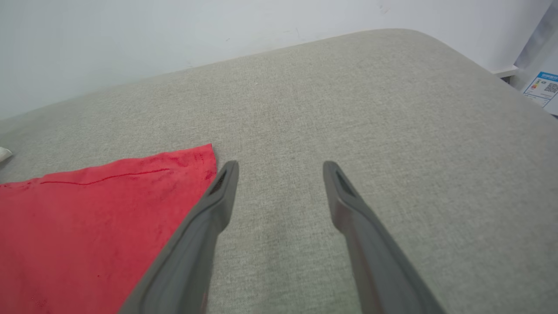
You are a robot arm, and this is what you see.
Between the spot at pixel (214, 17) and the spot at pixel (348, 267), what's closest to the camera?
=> The spot at pixel (348, 267).
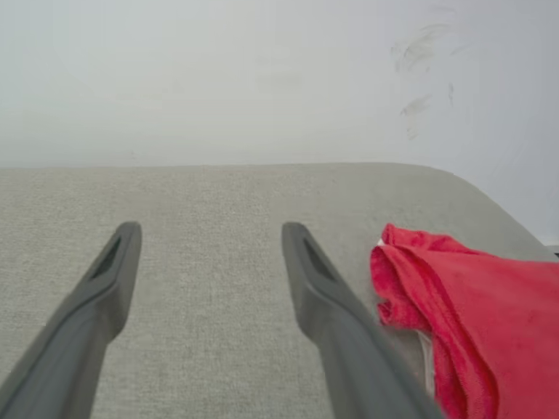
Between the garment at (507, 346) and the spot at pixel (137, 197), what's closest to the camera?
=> The garment at (507, 346).
